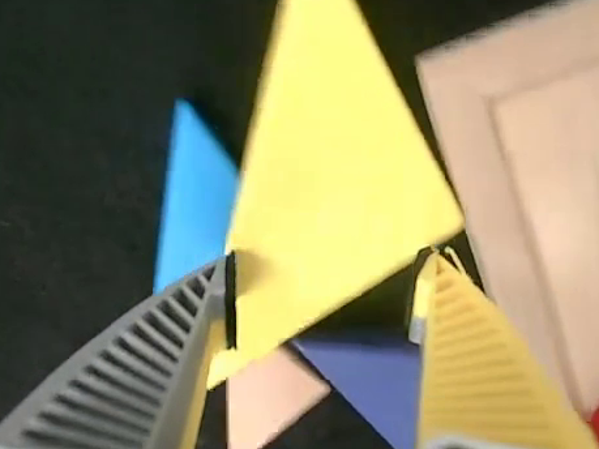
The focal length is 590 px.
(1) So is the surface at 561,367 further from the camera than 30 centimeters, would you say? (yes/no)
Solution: no
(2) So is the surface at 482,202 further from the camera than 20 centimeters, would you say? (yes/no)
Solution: no
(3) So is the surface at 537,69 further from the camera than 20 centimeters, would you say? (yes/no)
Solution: no
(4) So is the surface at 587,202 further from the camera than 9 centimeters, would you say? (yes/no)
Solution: yes
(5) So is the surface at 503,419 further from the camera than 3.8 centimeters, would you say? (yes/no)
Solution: yes
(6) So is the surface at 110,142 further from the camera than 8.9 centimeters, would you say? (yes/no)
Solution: yes
